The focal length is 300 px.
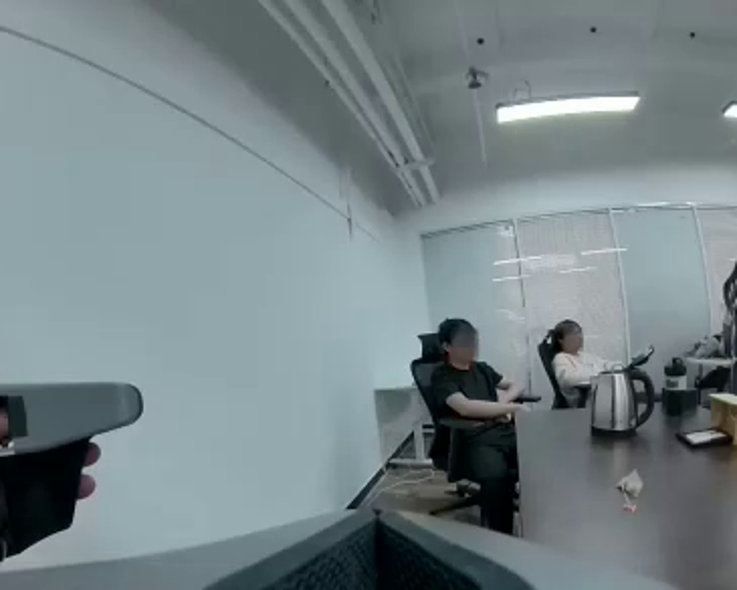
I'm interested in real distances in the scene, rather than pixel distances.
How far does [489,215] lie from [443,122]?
46.29 inches

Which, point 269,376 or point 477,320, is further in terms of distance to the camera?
point 477,320

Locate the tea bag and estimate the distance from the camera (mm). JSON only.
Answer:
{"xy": [626, 489], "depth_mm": 440}

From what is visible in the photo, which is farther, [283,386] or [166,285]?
[283,386]

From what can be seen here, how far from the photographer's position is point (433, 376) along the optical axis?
165.0 centimetres

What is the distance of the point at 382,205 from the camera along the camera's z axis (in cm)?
342.0

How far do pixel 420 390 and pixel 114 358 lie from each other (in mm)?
1457

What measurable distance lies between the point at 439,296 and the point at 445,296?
2.78 inches

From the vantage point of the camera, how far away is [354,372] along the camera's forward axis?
2146 millimetres

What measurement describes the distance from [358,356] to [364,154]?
2099 millimetres

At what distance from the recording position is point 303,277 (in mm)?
1790

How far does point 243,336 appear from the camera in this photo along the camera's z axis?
1276 mm

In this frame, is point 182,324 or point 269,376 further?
point 269,376

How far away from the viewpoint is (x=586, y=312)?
9.457ft

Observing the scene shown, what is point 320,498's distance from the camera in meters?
1.469

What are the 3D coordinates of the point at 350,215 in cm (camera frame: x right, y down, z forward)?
(-14.9, -65.9, 255.2)

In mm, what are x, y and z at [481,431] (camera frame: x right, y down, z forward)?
(586, 684, 1395)

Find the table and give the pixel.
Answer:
[711, 552]

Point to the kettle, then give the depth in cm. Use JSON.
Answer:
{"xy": [616, 401], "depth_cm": 74.8}

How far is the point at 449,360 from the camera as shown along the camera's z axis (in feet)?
5.588
